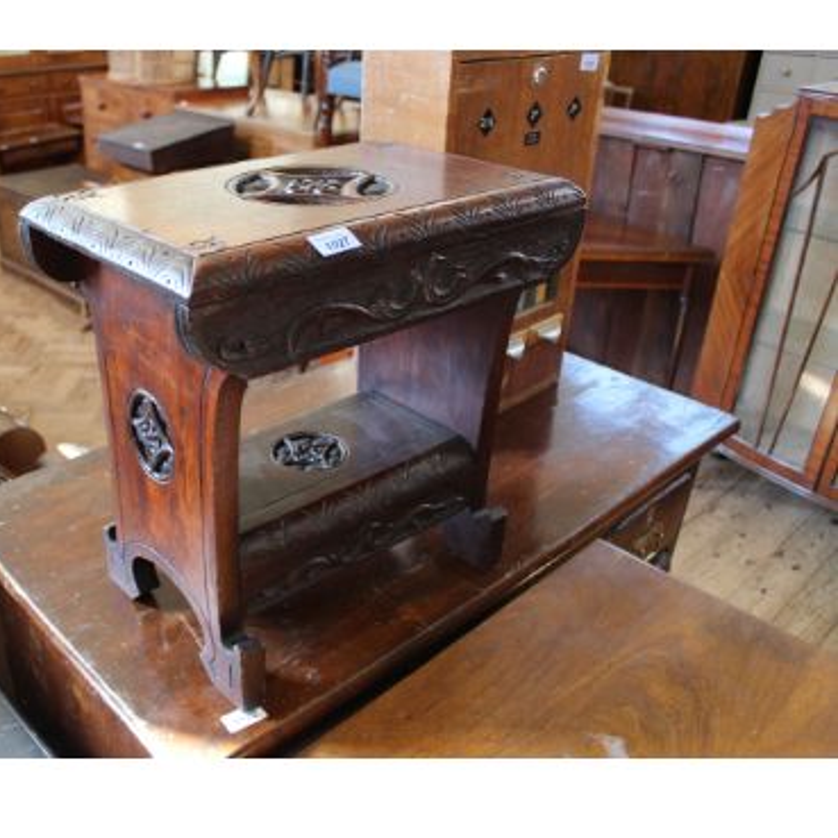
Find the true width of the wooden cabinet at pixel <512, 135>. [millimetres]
258mm.

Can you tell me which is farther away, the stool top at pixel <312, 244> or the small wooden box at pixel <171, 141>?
The small wooden box.

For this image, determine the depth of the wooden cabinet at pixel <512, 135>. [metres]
1.501m.

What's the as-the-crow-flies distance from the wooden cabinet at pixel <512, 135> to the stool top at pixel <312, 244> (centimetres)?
53.4cm.

